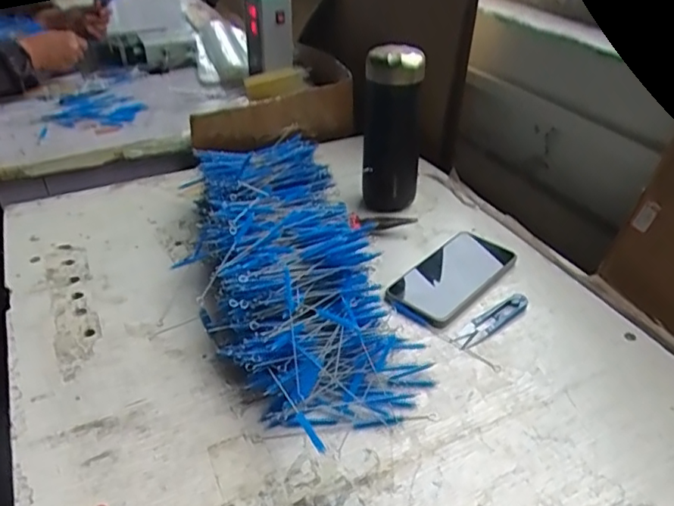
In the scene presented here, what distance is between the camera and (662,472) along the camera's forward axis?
0.450 meters

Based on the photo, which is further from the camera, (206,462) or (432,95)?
(432,95)

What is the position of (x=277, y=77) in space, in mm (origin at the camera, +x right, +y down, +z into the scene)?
(-108, -319, 1036)

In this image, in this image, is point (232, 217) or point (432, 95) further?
point (432, 95)

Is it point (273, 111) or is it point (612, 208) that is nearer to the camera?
point (612, 208)

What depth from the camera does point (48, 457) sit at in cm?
45.7

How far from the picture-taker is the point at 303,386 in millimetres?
476

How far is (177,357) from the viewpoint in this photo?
0.546 meters

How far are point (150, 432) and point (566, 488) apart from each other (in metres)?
0.335

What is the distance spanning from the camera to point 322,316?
523 millimetres

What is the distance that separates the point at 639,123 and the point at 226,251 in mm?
526

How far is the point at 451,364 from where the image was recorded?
1.783ft

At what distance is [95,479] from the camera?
44.0cm

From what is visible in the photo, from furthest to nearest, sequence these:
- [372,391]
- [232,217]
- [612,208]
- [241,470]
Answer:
1. [612,208]
2. [232,217]
3. [372,391]
4. [241,470]

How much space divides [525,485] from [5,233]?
68.6cm

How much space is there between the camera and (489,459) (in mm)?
458

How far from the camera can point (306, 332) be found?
1.668ft

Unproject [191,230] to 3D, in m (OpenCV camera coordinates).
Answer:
(-0.183, -0.028, 0.720)

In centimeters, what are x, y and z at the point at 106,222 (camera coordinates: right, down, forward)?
(-31.7, -4.2, 78.3)

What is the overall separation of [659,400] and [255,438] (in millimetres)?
357

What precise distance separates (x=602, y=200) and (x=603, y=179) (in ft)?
0.099

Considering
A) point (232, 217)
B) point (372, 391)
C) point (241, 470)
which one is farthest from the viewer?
point (232, 217)

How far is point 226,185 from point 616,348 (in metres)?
0.462
